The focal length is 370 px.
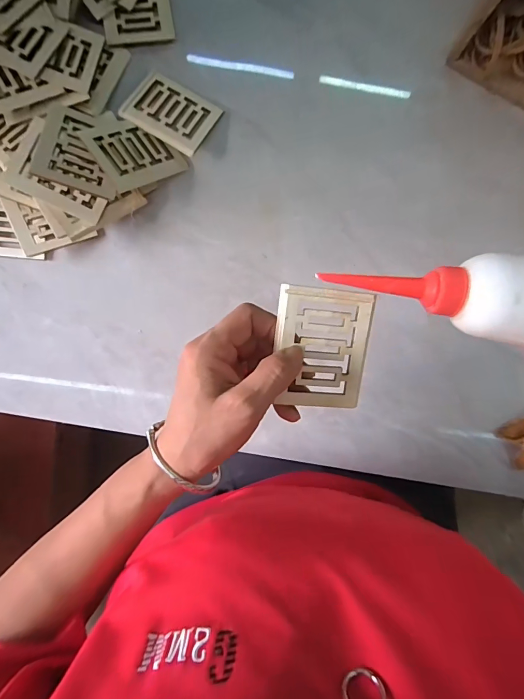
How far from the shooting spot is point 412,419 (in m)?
0.397

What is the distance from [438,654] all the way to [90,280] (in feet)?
1.280

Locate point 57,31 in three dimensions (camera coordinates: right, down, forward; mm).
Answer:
(-188, -292, 338)

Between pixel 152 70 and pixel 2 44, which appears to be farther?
pixel 152 70

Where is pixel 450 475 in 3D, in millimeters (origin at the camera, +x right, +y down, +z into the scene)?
(202, 135, 395)

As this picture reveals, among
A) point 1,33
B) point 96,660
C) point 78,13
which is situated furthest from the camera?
point 78,13

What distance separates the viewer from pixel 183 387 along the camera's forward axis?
0.738 feet

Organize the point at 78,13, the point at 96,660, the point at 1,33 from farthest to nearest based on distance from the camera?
the point at 78,13
the point at 1,33
the point at 96,660

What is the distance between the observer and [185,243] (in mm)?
379

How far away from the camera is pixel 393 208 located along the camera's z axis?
0.389 m

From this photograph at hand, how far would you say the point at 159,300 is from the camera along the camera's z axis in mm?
376

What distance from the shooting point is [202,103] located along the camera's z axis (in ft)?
1.221

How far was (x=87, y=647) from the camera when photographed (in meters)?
0.194

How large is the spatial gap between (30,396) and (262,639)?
313 mm

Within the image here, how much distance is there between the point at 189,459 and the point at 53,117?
0.325 metres

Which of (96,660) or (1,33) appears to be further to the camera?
(1,33)

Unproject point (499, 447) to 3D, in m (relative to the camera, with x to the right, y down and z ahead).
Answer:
(0.253, 0.105, 0.392)

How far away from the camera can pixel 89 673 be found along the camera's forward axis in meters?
0.183

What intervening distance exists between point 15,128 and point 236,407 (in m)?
0.350

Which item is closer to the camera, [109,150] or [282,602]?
[282,602]

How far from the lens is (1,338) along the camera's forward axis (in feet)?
1.208

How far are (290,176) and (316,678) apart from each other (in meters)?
0.395

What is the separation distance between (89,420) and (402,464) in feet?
1.087
